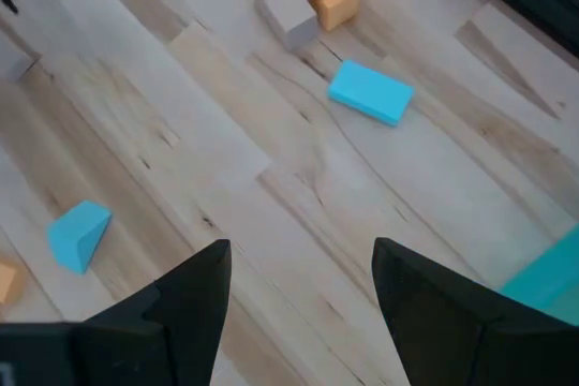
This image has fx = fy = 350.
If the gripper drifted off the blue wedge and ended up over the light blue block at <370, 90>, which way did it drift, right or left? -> right
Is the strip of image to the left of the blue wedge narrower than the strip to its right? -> yes
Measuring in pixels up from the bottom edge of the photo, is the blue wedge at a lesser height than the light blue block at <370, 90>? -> yes
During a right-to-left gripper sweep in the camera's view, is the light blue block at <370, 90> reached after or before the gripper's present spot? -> before
